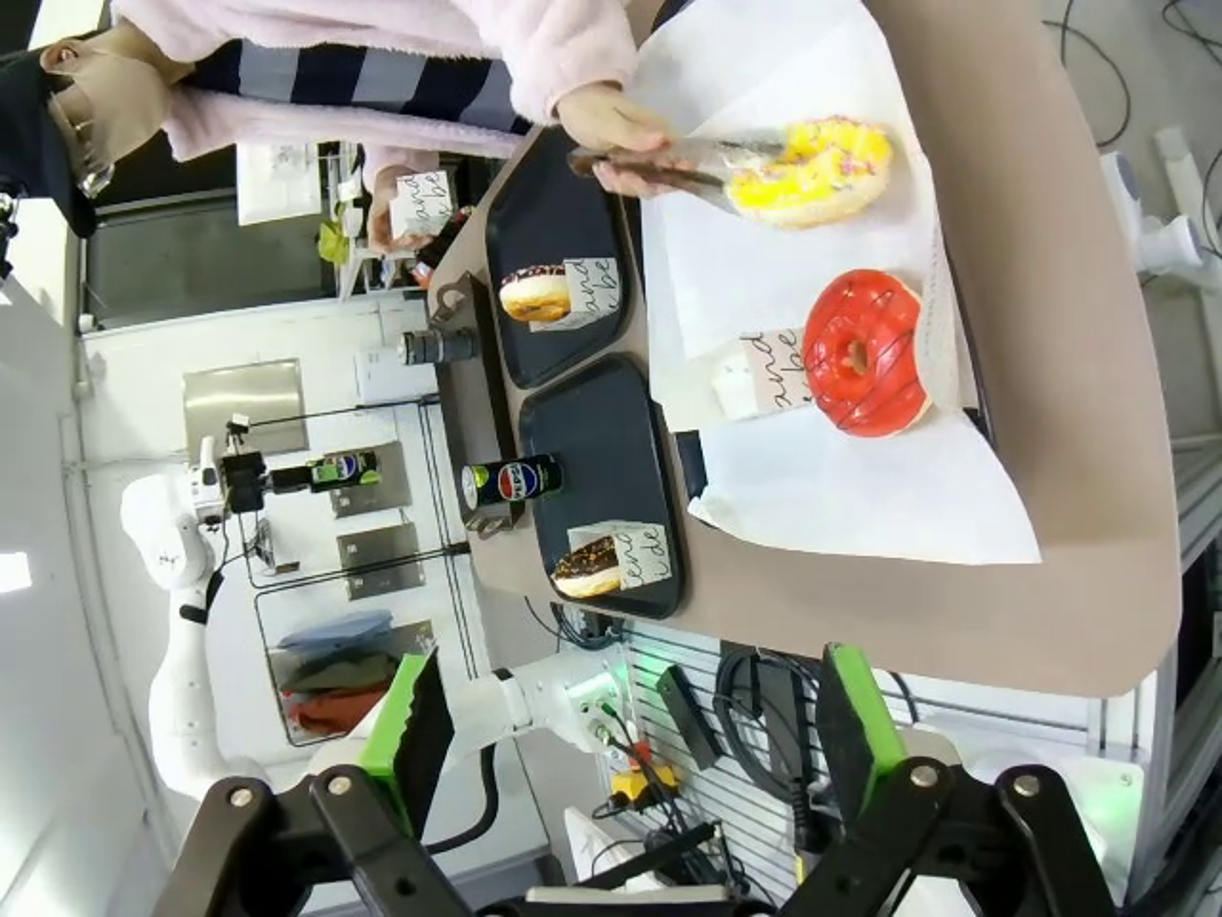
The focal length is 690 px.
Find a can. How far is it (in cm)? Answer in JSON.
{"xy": [524, 478], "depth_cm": 82.4}
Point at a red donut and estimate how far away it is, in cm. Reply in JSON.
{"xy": [860, 348], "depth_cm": 36.4}
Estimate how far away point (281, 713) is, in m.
3.165
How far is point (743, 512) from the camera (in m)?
0.492
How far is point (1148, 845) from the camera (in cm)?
36.4
